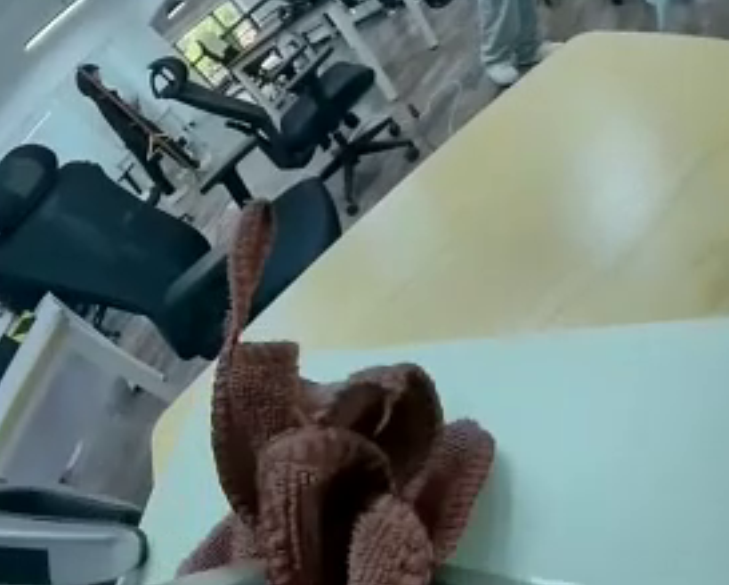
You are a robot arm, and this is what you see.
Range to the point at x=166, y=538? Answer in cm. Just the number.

16.3

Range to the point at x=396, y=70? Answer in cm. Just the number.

292.6

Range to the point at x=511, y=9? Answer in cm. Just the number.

179.7

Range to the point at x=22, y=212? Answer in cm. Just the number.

87.1

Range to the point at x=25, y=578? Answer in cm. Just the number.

10.7

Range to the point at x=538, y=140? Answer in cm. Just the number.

29.7

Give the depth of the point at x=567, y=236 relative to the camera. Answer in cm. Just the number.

22.4

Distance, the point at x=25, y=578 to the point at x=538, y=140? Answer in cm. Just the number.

40.4

